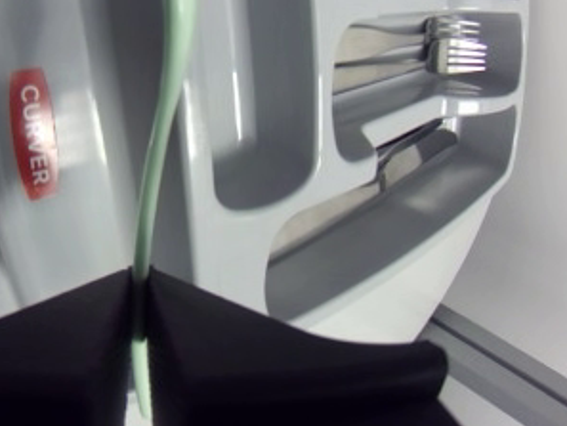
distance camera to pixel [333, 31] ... 13.5 cm
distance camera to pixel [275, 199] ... 15.0 cm
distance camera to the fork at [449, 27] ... 26.4 cm
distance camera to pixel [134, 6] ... 10.5 cm
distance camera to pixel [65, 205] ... 13.4 cm
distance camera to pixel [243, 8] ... 14.1 cm
